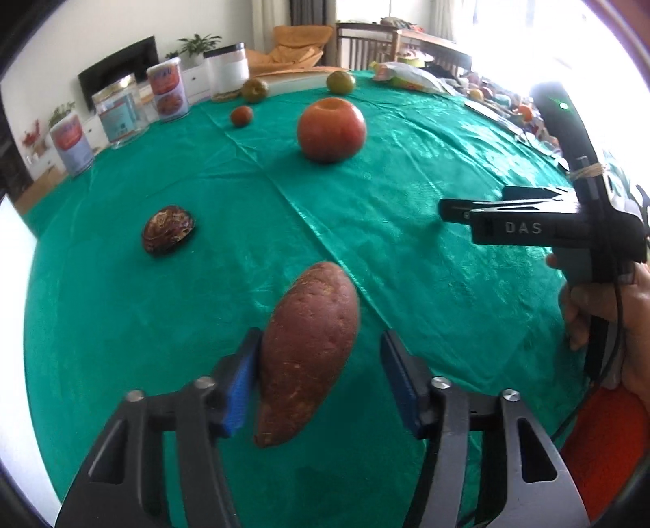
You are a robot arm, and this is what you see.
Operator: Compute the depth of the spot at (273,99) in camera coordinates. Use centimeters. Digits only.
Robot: 36.2
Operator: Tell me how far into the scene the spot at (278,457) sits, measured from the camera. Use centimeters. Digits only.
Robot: 9.4
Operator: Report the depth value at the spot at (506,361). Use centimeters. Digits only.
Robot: 11.8
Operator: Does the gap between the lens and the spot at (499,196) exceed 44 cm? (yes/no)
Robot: no
